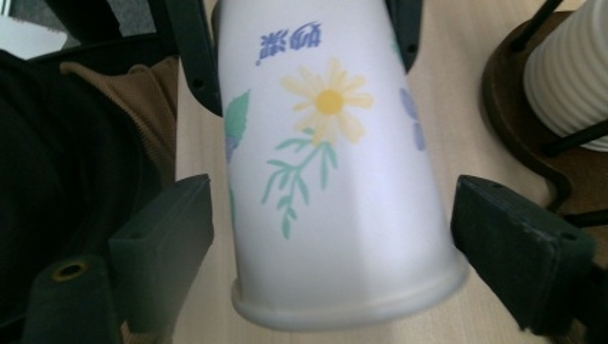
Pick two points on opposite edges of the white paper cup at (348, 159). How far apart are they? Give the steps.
Actual size ≈ 4.9 cm
Edges: (228, 167), (427, 155)
Apparent size = √((427 − 228)² + (167 − 155)²) = 199 px
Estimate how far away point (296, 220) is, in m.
0.066
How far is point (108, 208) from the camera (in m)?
0.222
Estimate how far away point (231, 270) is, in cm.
16.0
